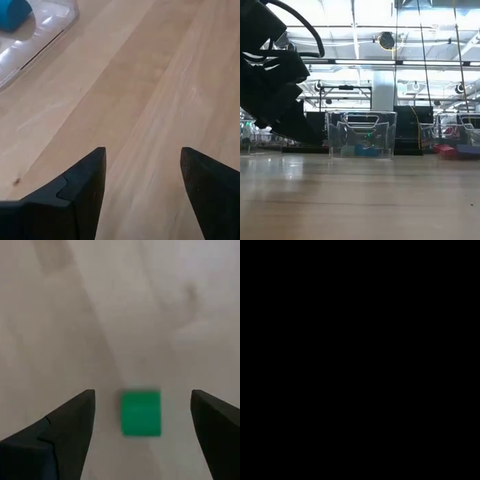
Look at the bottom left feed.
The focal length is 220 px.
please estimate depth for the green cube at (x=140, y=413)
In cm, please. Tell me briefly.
Somewhere near 16.8 centimeters.
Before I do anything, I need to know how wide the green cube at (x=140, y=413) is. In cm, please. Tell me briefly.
Something like 3.1 centimeters.
